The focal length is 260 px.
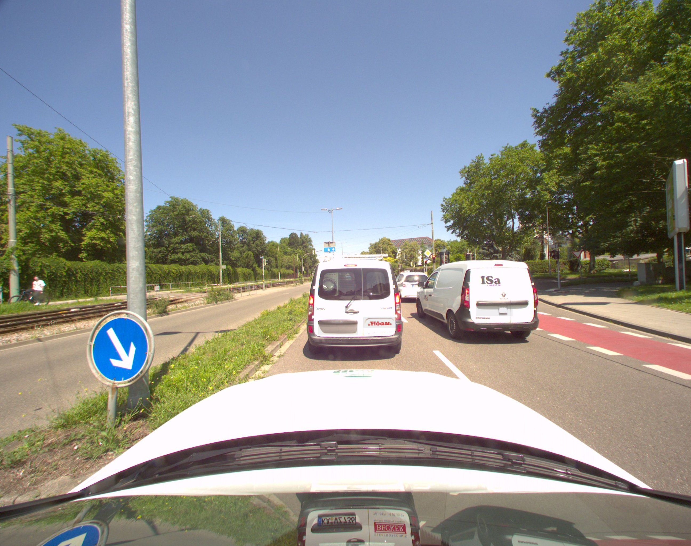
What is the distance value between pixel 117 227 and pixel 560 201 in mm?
54504

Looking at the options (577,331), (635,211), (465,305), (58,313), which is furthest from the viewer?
(635,211)

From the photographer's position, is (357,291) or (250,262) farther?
(250,262)

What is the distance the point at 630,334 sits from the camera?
596 cm

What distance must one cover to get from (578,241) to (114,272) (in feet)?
132

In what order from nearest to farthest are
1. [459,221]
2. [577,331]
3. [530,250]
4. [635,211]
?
[577,331] → [635,211] → [459,221] → [530,250]

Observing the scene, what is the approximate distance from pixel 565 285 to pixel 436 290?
21624mm

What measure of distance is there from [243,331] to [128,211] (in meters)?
27.1

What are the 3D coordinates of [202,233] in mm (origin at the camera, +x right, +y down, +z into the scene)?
(-23412, -5911, 40916)

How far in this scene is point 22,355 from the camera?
5632mm

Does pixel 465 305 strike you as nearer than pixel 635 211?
Yes

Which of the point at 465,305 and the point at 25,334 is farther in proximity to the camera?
the point at 25,334

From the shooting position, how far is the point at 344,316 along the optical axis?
4.53m

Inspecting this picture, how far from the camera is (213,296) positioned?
1461 centimetres

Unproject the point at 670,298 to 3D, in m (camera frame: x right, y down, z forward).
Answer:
(11.96, 1.01, 9.67)

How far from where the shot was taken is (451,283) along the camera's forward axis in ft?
20.0

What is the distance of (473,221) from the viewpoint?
3659cm

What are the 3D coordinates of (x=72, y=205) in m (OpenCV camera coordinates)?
(-23.28, -5.44, 21.70)

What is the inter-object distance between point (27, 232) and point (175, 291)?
11.9 metres

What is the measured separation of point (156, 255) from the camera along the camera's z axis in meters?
43.1

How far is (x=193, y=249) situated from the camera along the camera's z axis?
41.5m

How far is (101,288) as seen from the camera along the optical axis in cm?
2225

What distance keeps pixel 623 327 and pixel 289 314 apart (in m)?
9.36
